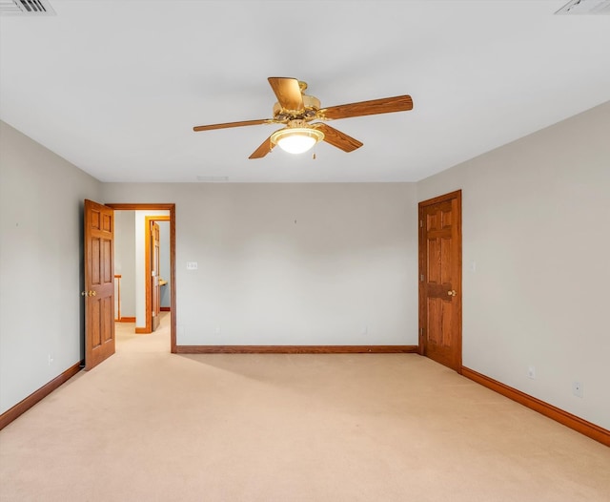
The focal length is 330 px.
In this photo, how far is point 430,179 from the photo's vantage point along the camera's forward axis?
179 inches

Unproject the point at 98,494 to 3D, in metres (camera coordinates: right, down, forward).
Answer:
(-1.19, 1.40, 1.89)

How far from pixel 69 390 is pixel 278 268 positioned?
9.04 feet

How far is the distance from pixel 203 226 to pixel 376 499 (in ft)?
12.8

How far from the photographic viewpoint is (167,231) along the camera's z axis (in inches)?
329

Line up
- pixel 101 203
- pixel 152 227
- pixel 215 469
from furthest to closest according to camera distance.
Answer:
pixel 152 227, pixel 101 203, pixel 215 469

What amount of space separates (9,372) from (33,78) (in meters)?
2.31

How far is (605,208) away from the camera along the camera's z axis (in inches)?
94.7

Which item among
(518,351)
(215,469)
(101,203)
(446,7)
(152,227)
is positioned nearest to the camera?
(446,7)

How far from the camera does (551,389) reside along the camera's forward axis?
279cm

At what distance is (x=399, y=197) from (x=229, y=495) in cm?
416

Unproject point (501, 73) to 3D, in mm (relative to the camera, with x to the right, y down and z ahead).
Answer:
(1196, -1080, 1987)

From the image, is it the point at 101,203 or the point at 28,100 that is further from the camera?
the point at 101,203

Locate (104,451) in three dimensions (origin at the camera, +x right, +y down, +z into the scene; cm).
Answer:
(-141, 141, 229)

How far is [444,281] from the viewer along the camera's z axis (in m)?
4.26

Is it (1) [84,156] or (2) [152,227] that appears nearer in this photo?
(1) [84,156]

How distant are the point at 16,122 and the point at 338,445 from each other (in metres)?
3.60

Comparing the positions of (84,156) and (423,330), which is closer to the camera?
(84,156)

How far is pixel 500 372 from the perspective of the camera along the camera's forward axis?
3.31 m

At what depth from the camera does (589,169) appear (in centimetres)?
251

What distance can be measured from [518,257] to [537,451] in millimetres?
1643

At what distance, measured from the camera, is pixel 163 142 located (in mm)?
3117

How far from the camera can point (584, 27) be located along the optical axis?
159 centimetres
